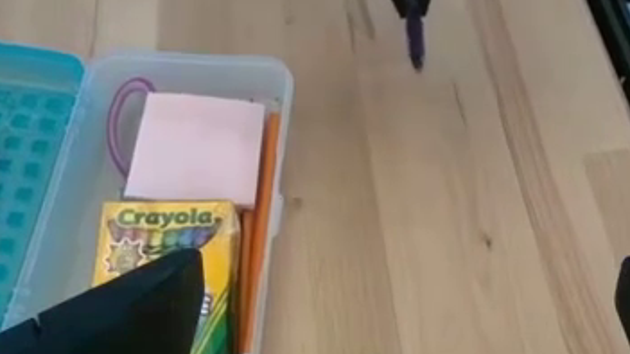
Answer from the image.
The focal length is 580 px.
<question>Would shoving the yellow-green crayon box seen at (148, 229) leftward bring it closer to the middle of the picture?</question>
<answer>No</answer>
<question>Does the pink notepad come after or before the image centre in a right-to-left scan?</question>
<answer>After</answer>
<question>Scanning the photo from its left edge to its right, does the centre come after or before the pink notepad?</question>
<answer>After</answer>
<question>If the image were mistakenly rotated a full 360 degrees, which side of centre would the yellow-green crayon box seen at (148, 229) land on, left or right?</question>
<answer>Left</answer>
